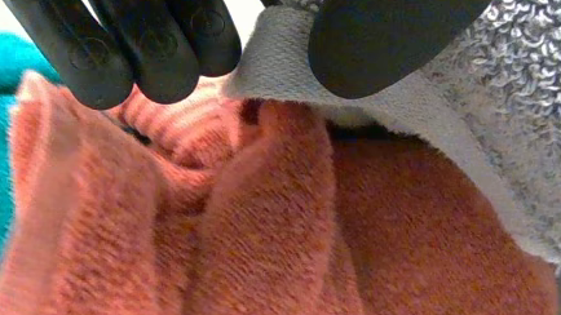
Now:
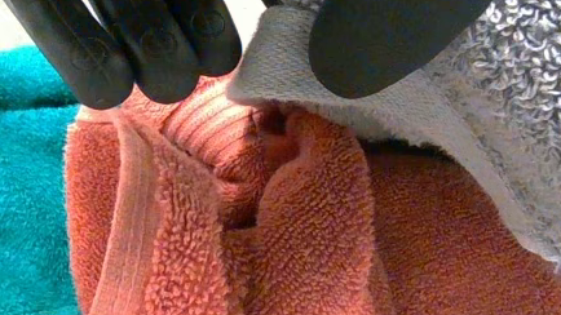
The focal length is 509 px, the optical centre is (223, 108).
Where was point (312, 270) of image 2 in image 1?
[260, 258]
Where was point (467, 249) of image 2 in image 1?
[439, 237]
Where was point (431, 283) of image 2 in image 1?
[401, 273]
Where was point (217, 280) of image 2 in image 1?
[145, 269]
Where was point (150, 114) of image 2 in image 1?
hidden
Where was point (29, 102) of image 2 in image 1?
out of view
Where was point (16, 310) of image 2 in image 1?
out of view
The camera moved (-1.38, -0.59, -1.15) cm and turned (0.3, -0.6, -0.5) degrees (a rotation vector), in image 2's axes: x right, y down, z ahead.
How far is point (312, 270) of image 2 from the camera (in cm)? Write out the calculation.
Same point in image 1: (260, 258)
Lens distortion: small
Without the rotation = (260, 258) rotated by (-0.3, 0.6, 0.5) degrees = (264, 261)
Shift in x = 264 − 312 = -48 px
Pixels from centre = 264 − 223 = 41 px
Depth = (focal length × move right − pixels from centre × move ahead) / shift = (509 × (-1.38) − 41 × (-1.15)) / (-48) = (-702.42 − (-47.15)) / (-48) = -655.27 / (-48) = 13.7 cm
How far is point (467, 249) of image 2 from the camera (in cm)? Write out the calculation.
Same point in image 1: (439, 237)
Lens distortion: small
Without the rotation = (439, 237) rotated by (-0.3, 0.6, 0.5) degrees = (444, 242)
Shift in x = 444 − 467 = -23 px
Pixels from centre = 444 − 223 = 221 px
Depth = (focal length × move right − pixels from centre × move ahead) / shift = (509 × (-1.38) − 221 × (-1.15)) / (-23) = (-702.42 − (-254.15)) / (-23) = -448.27 / (-23) = 19.5 cm
